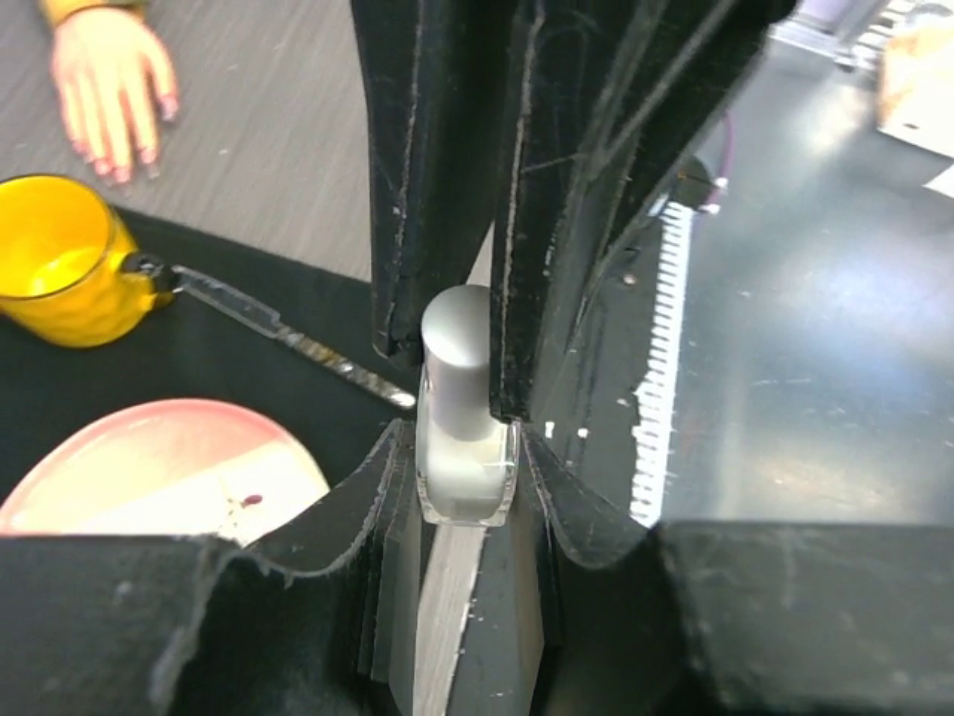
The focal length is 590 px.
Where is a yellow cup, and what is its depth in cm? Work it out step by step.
Location: (81, 246)
Endpoints: (85, 187), (85, 346)
Apparent size = 346 - 187 = 159 px
True size: about 10.7 cm
Distance from the camera = focal length * true size / apparent size = 590 * 10.7 / 159 = 39.7 cm
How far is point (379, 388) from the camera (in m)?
0.427
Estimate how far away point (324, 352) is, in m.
0.430
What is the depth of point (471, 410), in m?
0.102
